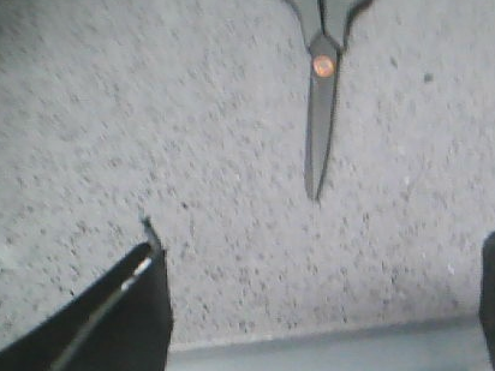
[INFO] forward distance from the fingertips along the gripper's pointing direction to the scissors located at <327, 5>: 10.0 in
